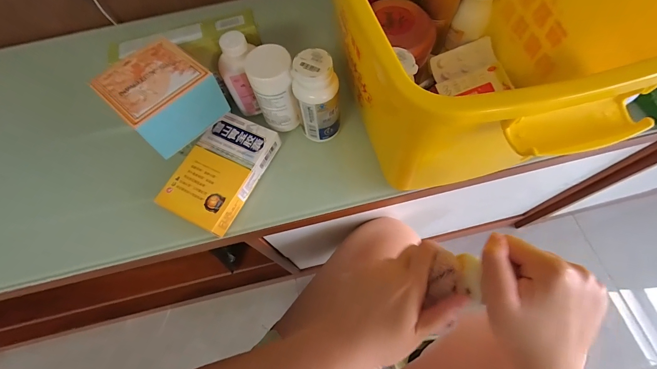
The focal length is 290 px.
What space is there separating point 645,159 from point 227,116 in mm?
631

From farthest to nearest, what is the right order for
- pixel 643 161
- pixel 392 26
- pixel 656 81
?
pixel 643 161 → pixel 392 26 → pixel 656 81

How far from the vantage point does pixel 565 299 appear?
0.197 m

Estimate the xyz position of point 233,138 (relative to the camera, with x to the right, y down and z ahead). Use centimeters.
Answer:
(-11.3, -5.5, 34.6)

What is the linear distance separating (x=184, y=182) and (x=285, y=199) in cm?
12.9

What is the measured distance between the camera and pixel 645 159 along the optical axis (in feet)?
1.499

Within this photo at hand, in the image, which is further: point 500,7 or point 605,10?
point 500,7

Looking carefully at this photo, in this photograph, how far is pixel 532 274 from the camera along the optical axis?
206 mm

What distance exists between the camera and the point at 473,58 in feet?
1.242

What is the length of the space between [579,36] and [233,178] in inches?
14.78

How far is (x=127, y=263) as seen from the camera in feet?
1.110

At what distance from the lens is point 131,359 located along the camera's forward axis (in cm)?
75.3

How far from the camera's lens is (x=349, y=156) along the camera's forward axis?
422mm

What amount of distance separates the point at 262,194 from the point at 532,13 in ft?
1.240

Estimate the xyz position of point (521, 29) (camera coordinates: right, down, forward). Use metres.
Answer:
(0.227, -0.182, 0.342)

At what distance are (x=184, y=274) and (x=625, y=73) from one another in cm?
64.5

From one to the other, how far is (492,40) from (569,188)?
0.381 metres

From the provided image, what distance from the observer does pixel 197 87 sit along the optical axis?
26.9 cm

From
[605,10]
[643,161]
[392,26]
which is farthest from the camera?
[643,161]

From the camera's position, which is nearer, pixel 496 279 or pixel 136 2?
pixel 496 279

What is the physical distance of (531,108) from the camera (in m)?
0.165

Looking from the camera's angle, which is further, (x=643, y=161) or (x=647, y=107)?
(x=643, y=161)

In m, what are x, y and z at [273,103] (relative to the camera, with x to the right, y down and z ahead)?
(-0.062, -0.091, 0.324)
